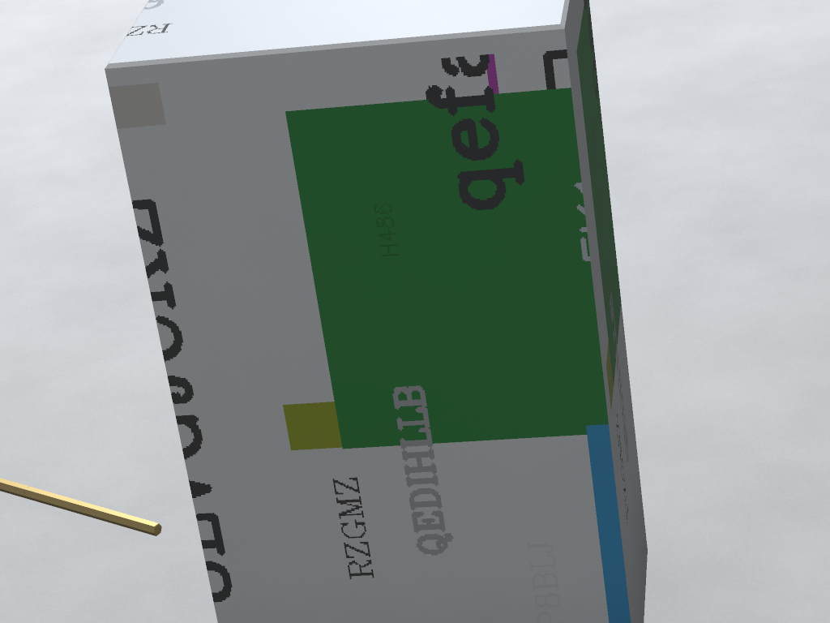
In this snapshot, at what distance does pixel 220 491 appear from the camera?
20.57 inches

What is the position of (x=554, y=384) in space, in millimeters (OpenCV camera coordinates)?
(30, 15, 500)

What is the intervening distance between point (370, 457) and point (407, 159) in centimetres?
7.2

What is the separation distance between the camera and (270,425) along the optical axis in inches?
20.20

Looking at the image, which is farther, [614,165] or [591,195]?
[614,165]

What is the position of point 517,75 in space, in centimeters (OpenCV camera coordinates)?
(2.1, -4.7, 46.9)

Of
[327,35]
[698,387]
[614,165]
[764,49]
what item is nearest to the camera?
[327,35]

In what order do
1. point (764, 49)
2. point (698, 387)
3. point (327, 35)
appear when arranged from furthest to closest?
1. point (764, 49)
2. point (698, 387)
3. point (327, 35)

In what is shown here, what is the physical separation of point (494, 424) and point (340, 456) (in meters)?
0.04

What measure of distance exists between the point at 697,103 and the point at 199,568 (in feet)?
1.06

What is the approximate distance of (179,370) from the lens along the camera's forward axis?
0.51 metres

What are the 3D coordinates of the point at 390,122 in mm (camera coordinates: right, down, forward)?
(-5, -38, 477)

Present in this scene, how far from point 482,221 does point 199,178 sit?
2.35 inches

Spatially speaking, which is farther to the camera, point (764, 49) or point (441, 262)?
point (764, 49)

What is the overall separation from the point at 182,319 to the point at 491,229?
7.1 centimetres

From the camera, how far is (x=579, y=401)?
1.645 ft

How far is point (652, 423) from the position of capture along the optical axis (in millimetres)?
650

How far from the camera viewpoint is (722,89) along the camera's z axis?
0.86 metres

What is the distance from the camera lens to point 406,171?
1.581 feet

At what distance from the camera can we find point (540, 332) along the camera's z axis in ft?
1.62

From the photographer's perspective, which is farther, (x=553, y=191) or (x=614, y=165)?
(x=614, y=165)

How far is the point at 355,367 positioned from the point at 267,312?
0.02 m

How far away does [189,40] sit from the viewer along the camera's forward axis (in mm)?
485
